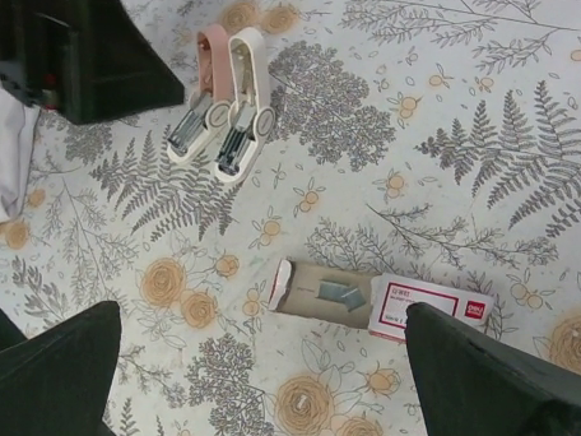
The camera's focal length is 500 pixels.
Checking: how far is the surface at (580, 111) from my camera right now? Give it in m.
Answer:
~0.325 m
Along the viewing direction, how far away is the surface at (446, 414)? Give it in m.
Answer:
~0.114 m
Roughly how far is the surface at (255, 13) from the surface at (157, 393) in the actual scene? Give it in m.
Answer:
~0.324 m
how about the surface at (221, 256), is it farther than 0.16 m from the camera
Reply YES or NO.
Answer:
YES
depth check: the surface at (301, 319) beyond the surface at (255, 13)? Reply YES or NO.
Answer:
NO
